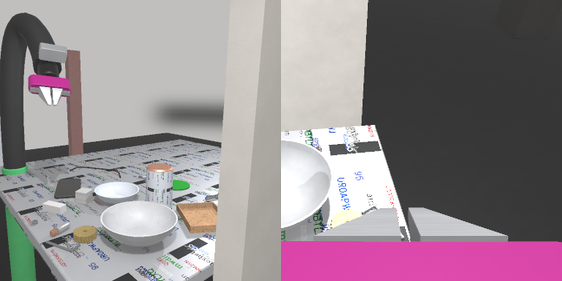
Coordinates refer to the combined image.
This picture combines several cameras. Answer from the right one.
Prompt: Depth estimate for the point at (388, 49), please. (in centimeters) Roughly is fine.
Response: Maybe 251 centimeters.

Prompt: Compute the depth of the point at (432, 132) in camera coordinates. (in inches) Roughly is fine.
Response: Close to 74 inches.

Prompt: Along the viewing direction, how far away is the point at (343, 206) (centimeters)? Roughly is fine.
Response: I'd say 46 centimeters.

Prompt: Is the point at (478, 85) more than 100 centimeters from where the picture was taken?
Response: yes

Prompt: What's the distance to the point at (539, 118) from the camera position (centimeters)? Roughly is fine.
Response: Its depth is about 216 centimeters.

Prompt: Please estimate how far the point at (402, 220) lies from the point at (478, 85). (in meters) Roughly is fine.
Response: It's about 1.99 meters.

